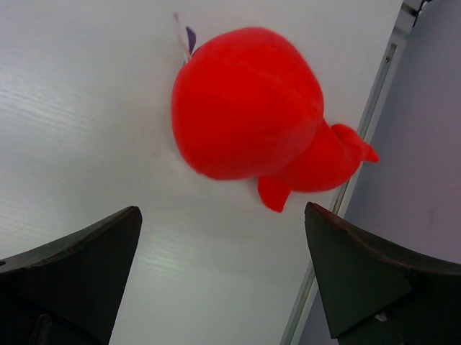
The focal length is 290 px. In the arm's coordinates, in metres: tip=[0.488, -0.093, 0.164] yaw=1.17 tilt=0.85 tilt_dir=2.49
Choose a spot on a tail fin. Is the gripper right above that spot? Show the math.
Tail fin: at (274, 192)
Where the gripper would land: (190, 186)
Gap right in the image ≈ 0.074 m
Gap up in the image ≈ -0.005 m
Image right, in the arm's axes = (cos(yaw), sin(yaw)) = (cos(1.17), sin(1.17)) = (0.390, 0.921)
Image up, in the arm's axes = (-sin(yaw), cos(yaw)) = (-0.921, 0.390)
Move = gap right × image right + gap up × image up = 0.074 × (0.390, 0.921) + (-0.005) × (-0.921, 0.390) = (0.033, 0.066) m
Goal = tip + move = (0.488, -0.093) + (0.033, 0.066) = (0.521, -0.027) m
Distance to move = √(0.033² + 0.066²) = 0.074 m
Lined up (within 0.02 m)? 0.074 ≥ 0.02, so no
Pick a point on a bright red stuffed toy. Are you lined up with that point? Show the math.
Bright red stuffed toy: at (247, 100)
Where the gripper would land: (190, 186)
Gap right in the image ≈ 0.025 m
Gap up in the image ≈ 0.064 m
Image right, in the arm's axes = (cos(yaw), sin(yaw)) = (cos(1.17), sin(1.17)) = (0.390, 0.921)
Image up, in the arm's axes = (-sin(yaw), cos(yaw)) = (-0.921, 0.390)
Move = gap right × image right + gap up × image up = 0.025 × (0.390, 0.921) + 0.064 × (-0.921, 0.390) = (-0.049, 0.048) m
Goal = tip + move = (0.488, -0.093) + (-0.049, 0.048) = (0.439, -0.045) m
Distance to move = √((-0.049)² + 0.048²) = 0.069 m
Lined up (within 0.02 m)? 0.069 ≥ 0.02, so no
